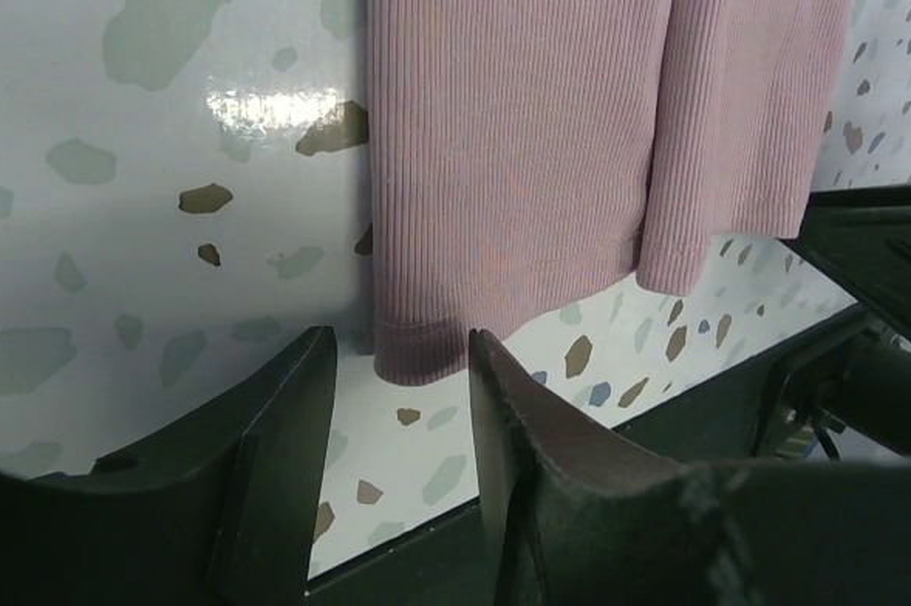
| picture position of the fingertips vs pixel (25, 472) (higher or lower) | Higher |
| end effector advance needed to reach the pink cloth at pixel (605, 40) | 6.1 cm |
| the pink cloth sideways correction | Right by 5.3 cm |
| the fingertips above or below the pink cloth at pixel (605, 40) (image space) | Below |
